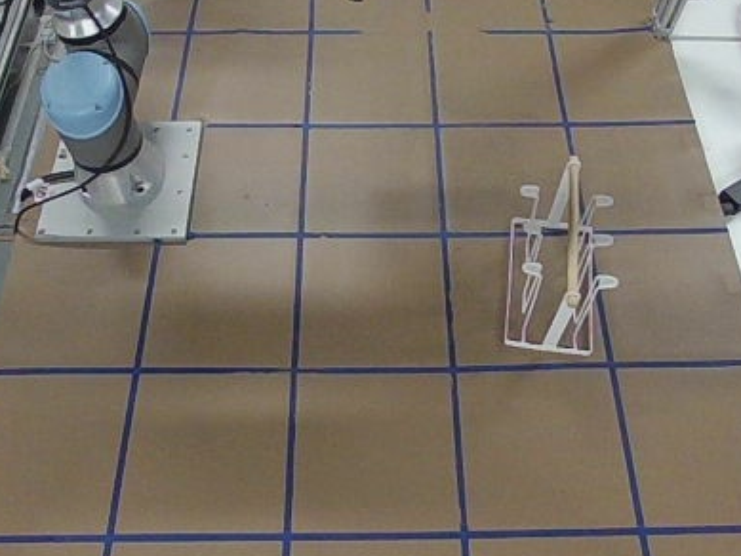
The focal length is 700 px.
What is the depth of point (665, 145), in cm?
126.5
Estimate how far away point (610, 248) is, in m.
1.160
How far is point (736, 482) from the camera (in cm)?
97.4
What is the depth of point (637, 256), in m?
1.156
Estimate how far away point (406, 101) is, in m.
1.329
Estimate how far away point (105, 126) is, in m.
1.048
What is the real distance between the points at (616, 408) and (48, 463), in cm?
81.9
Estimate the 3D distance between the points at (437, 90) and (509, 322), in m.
0.501
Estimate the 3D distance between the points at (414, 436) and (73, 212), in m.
0.679
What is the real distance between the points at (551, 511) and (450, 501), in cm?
13.7
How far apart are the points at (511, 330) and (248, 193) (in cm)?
50.4
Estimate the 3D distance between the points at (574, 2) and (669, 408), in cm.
86.7
